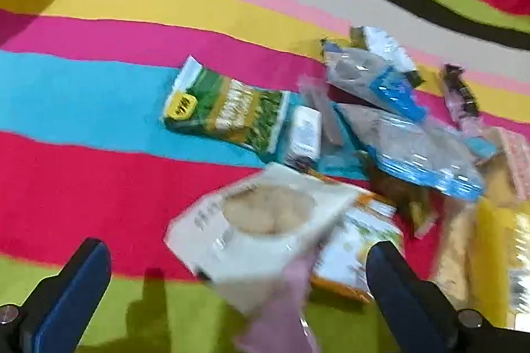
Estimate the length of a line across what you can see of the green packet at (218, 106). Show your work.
Real span ≈ 6.9 cm
Edges: (171, 90), (281, 129)
Span in the image = √((281 - 171)² + (129 - 90)²) = 117 px
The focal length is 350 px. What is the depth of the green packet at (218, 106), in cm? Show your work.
Distance = focal length × real span / span in the image = 350 × 6.9 / 117 = 20.6 cm
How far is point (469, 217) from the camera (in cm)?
18.3
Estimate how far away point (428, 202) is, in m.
0.202
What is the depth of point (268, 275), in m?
0.131
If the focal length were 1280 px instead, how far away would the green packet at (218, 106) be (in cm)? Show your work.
Distance = focal length × real span / span in the image = 1280 × 6.9 / 117 = 75.5 cm
